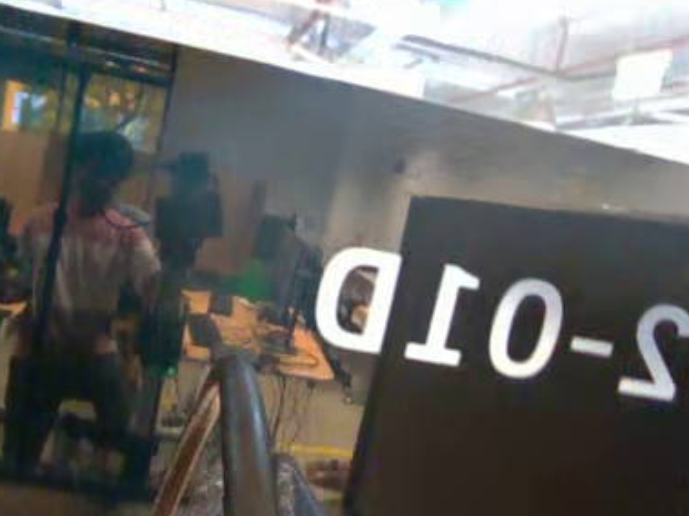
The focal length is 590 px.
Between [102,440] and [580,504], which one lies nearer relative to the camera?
[102,440]

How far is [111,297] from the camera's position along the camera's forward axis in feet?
1.435

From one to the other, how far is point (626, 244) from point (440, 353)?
0.188 meters

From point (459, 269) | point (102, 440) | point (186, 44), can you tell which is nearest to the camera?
point (186, 44)

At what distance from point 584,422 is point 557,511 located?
3.66 inches

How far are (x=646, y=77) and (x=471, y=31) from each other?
159 millimetres

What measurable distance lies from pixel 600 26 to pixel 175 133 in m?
0.349

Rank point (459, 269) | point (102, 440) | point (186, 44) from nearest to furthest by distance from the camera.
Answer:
point (186, 44) < point (102, 440) < point (459, 269)

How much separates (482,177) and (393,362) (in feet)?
0.558

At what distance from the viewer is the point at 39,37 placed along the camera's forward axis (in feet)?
1.274

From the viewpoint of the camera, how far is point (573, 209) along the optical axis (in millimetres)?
530

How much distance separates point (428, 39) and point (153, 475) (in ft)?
1.359

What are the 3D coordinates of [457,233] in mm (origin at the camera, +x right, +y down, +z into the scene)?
(91, -20, 505)

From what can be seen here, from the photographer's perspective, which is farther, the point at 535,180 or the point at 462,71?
the point at 535,180

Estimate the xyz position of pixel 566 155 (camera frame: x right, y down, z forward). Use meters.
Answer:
(0.181, -0.085, 0.520)

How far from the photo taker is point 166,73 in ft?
1.374

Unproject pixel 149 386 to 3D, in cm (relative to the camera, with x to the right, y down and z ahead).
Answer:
(-15.7, 10.4, 45.9)

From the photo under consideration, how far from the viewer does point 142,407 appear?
460mm

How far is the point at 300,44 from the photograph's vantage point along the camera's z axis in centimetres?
44.2

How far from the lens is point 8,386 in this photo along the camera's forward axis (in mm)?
428

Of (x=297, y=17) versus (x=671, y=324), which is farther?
(x=671, y=324)

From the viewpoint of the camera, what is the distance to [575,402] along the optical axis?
56.6cm

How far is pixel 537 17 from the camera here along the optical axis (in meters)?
0.490
